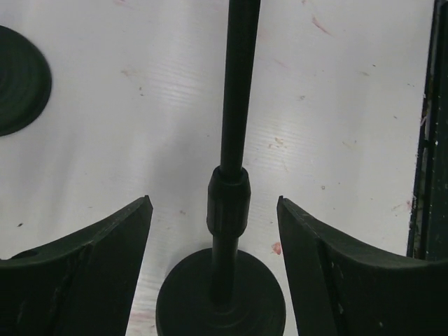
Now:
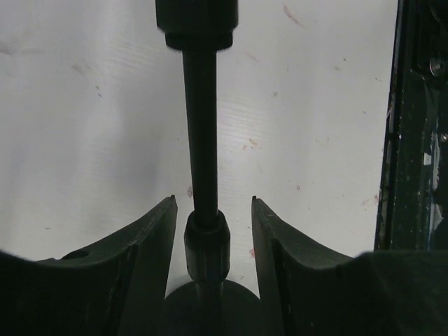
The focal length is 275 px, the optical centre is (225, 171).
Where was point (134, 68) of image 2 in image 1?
[173, 73]
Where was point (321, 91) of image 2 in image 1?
[349, 95]
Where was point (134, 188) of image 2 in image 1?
[166, 177]
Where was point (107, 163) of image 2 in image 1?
[144, 153]
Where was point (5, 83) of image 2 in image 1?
[69, 84]
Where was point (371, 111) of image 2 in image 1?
[403, 116]
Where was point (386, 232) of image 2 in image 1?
[421, 241]
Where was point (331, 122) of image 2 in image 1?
[359, 125]
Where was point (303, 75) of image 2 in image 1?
[330, 80]
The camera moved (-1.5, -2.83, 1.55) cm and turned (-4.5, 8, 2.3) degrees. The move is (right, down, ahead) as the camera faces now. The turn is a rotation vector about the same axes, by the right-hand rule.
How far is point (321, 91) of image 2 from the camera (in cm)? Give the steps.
Same point in image 1: (349, 95)
Lens distortion: small
Without the rotation = (349, 95) rotated by (4.5, -8, -2.3) degrees = (304, 72)
Disparity in y = 72 − 91 = -19 px
Pixels from centre = 72 − 171 = -99 px
Depth = (focal length × move down − pixels from centre × move ahead) ÷ disparity = (275 × (-2.83) − (-99) × 1.55) ÷ (-19) = (-778.25 − (-153.45)) ÷ (-19) = -624.8 ÷ (-19) = 32.9 cm
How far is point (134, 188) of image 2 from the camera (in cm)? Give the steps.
Same point in image 1: (166, 177)
Lens distortion: small
Without the rotation = (166, 177) rotated by (4.5, -8, -2.3) degrees = (124, 158)
Disparity in y = 158 − 188 = -30 px
Pixels from centre = 158 − 171 = -13 px
Depth = (focal length × move down − pixels from centre × move ahead) ÷ disparity = (275 × (-2.83) − (-13) × 1.55) ÷ (-30) = (-778.25 − (-20.15)) ÷ (-30) = -758.1 ÷ (-30) = 25.3 cm
